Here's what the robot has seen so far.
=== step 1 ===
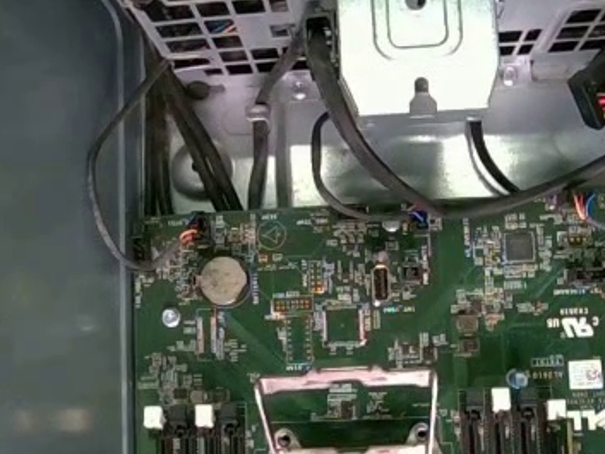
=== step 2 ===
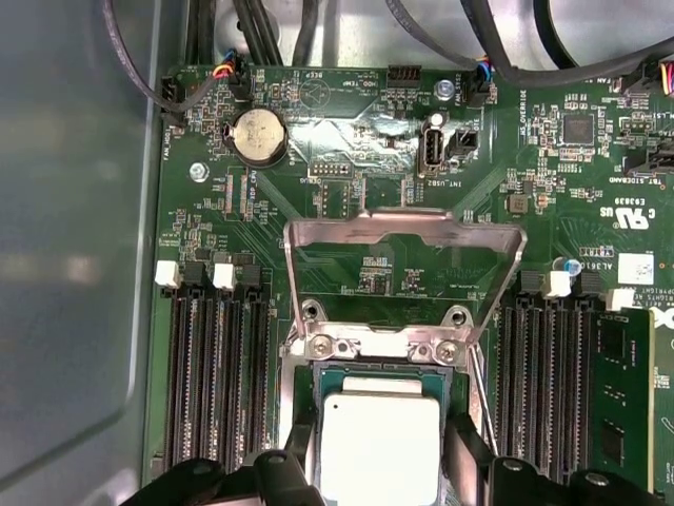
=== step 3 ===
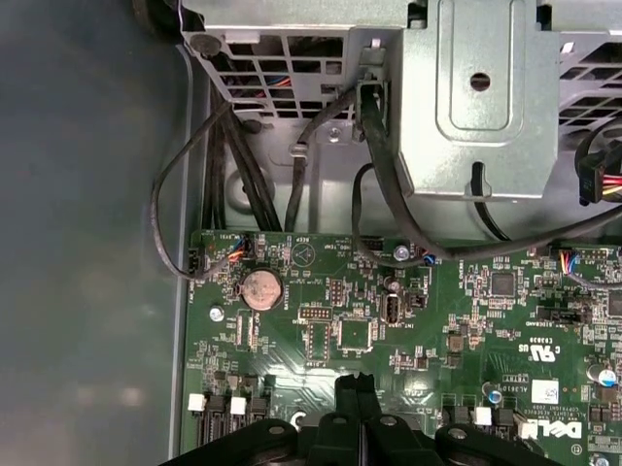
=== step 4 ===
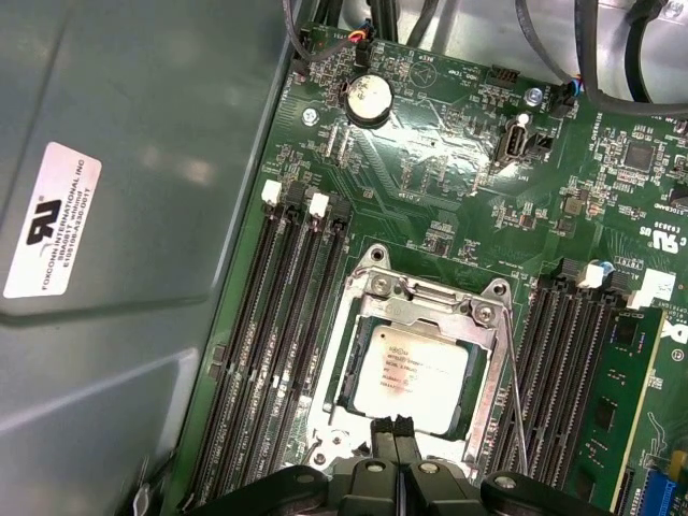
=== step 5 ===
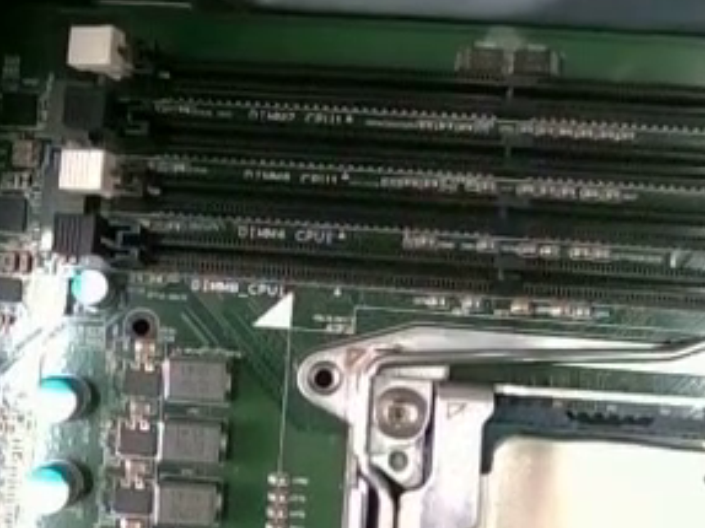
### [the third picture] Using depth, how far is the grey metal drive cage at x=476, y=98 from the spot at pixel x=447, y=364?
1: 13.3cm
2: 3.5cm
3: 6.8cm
1

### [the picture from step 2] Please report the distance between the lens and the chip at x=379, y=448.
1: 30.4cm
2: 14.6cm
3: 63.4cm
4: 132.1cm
2

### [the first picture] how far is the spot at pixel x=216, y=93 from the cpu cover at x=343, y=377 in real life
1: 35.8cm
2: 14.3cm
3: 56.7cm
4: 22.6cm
2

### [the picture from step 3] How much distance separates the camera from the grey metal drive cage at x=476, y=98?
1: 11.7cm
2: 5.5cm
1

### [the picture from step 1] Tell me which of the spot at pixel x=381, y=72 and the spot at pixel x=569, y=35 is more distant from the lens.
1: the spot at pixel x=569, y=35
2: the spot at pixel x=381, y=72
1

